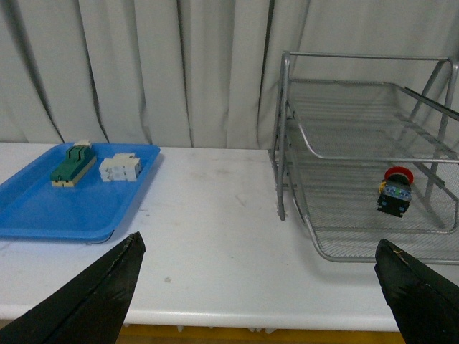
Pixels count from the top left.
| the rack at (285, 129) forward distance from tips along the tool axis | 0.408 m |
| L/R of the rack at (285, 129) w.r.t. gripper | right |
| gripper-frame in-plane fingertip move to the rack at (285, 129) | right by 0.092 m and down by 0.114 m |
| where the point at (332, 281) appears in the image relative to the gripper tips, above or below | below |
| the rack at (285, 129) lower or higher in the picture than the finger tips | higher |
